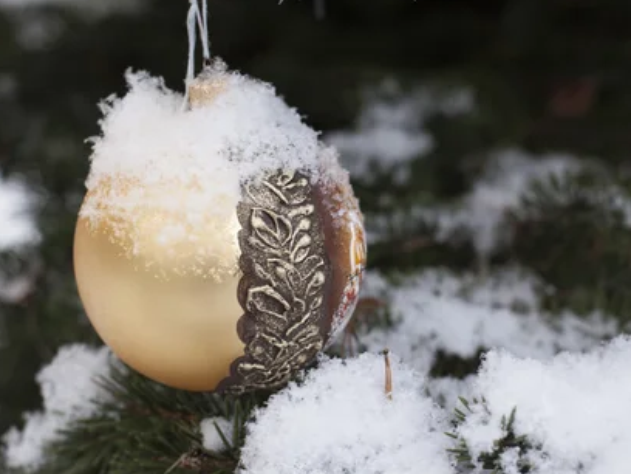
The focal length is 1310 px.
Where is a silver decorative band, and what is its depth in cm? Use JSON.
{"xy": [279, 282], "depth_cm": 35.4}
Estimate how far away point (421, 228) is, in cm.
49.5
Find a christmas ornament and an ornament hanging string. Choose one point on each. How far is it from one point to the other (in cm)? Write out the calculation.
Christmas ornament: pixel (217, 237), depth ≈ 34.8 cm
Ornament hanging string: pixel (197, 17), depth ≈ 35.9 cm
Gap in the image plane ≈ 6.0 cm
Depth gap = 35.9 − 34.8 = 1.1 cm
Straight-line distance = √(gap in the image plane² + depth gap²) = √(6.0² + 1.1²) = 6.1 cm
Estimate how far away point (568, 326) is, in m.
0.43
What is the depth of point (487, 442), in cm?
33.7
